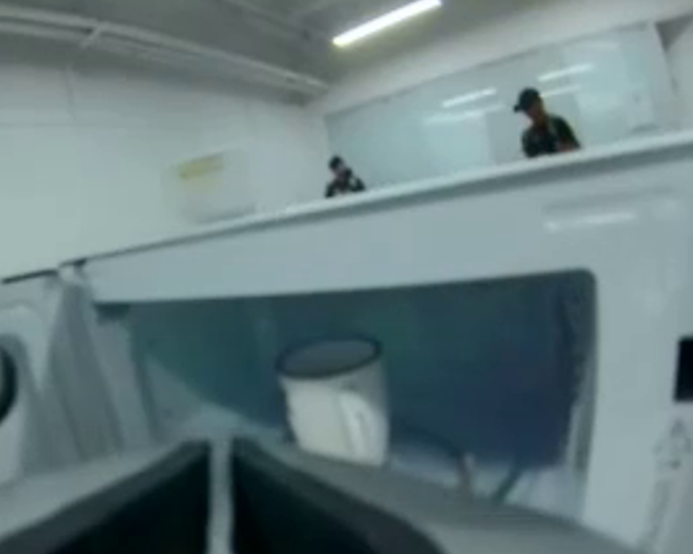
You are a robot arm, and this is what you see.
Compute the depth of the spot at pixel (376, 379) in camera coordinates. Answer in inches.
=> The spot at pixel (376, 379) sits about 10.5 in away.
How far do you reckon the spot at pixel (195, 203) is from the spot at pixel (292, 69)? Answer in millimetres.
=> I get 5548 mm.
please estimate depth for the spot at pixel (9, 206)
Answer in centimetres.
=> It's roughly 207.1 cm from the lens.
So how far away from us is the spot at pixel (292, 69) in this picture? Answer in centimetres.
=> I'd estimate 501.8 cm.
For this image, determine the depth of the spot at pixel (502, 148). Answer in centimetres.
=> It's roughly 472.6 cm from the lens.
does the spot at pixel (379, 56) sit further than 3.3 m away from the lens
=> Yes
